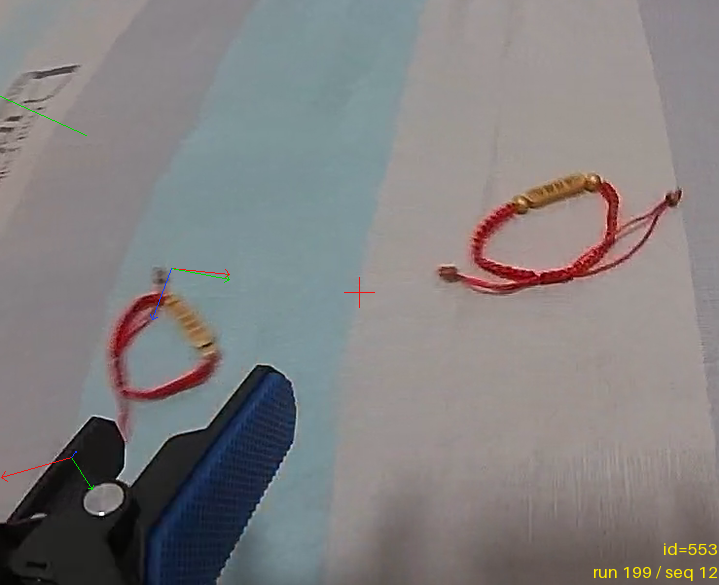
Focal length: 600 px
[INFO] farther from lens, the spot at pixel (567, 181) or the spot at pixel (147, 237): spot at pixel (147, 237)
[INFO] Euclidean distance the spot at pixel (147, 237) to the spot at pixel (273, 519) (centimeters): 17.9
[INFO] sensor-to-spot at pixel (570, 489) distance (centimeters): 20.6
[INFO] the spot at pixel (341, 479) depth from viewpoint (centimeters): 23.6
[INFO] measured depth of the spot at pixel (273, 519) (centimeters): 23.6
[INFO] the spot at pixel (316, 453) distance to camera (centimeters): 24.4
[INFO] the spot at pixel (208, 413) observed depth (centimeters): 26.8
